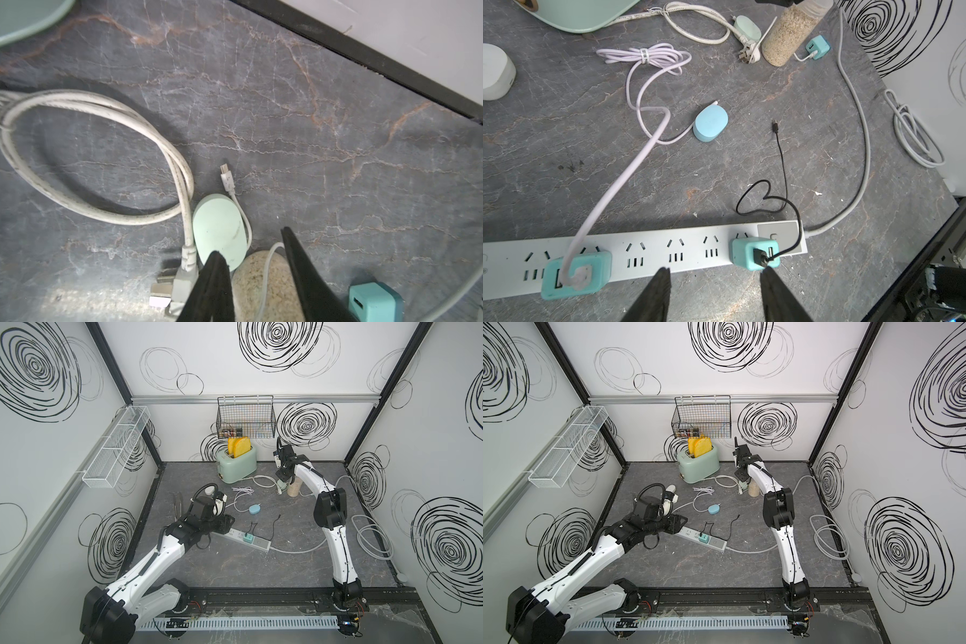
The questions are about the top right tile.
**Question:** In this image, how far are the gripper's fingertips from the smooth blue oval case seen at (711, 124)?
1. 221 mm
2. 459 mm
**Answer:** 1

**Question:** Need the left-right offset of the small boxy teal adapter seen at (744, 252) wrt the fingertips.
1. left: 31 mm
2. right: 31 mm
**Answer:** 2

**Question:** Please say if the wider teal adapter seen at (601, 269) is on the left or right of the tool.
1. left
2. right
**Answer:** 1

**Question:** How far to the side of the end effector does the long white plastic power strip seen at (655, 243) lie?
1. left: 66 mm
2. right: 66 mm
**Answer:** 1

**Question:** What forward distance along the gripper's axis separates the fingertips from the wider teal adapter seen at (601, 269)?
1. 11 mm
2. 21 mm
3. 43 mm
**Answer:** 3

